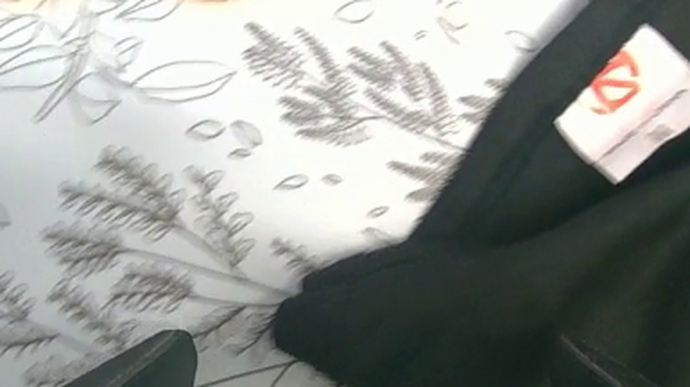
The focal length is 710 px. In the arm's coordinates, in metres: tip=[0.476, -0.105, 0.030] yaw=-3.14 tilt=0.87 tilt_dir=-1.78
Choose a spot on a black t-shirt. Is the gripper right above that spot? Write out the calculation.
Black t-shirt: pixel (423, 350)
Going straight down, the gripper lands at: (357, 345)
Gap right in the picture: about 0.015 m
Gap up in the picture: about -0.002 m
Picture right, in the arm's axes = (cos(yaw), sin(yaw)) = (cos(-3.14), sin(-3.14)) = (-1.000, -0.002)
Picture up, in the arm's axes = (-sin(yaw), cos(yaw)) = (0.002, -1.000)
Move = gap right * picture right + gap up * picture up = 0.015 * (-1.000, -0.002) + (-0.002) * (0.002, -1.000) = (-0.015, 0.002) m
New position = tip + move = (0.476, -0.105) + (-0.015, 0.002) = (0.461, -0.103) m
Length of the move = sqrt((-0.015)^2 + 0.002^2) = 0.015 m
Lined up (within 0.02 m)? 0.015 < 0.02, so yes
